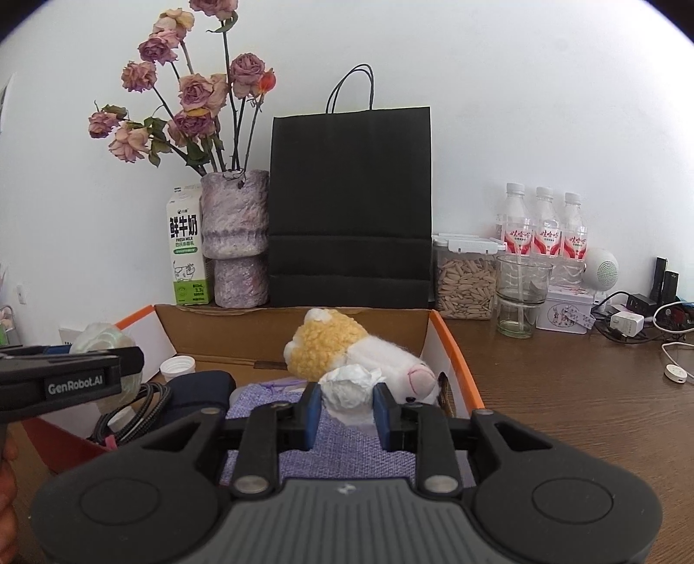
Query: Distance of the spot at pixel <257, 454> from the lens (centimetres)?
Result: 6.6 centimetres
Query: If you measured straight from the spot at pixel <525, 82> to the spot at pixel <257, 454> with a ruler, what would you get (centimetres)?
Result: 69.3 centimetres
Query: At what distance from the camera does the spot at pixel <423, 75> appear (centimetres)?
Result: 46.2 centimetres
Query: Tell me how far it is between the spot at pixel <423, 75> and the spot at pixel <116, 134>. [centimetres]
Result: 54.0 centimetres
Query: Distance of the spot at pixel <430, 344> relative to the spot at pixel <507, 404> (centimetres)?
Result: 9.8 centimetres
